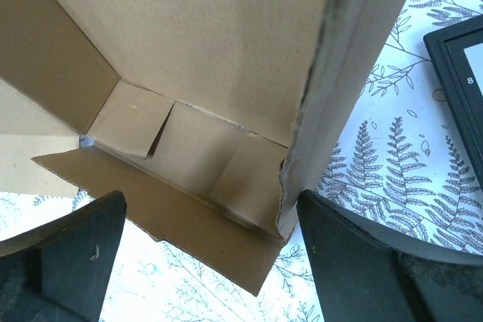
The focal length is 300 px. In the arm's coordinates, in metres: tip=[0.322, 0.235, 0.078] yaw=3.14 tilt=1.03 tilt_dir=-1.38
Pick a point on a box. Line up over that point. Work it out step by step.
Box: pixel (206, 79)
Where the gripper would land: (241, 196)
Offset right in the picture ≈ -0.010 m
Offset up in the picture ≈ 0.070 m
Picture right, in the arm's axes = (cos(yaw), sin(yaw)) = (cos(3.14), sin(3.14)) = (-1.000, 0.002)
Picture up, in the arm's axes = (-sin(yaw), cos(yaw)) = (-0.002, -1.000)
Move = offset right · picture right + offset up · picture up = -0.010 · (-1.000, 0.002) + 0.070 · (-0.002, -1.000) = (0.010, -0.070) m
Target = tip + move = (0.322, 0.235) + (0.010, -0.070) = (0.332, 0.165) m
Distance to move = √(0.010² + (-0.070)²) = 0.071 m
Already lined up (within 0.02 m)? 0.071 ≥ 0.02, so no
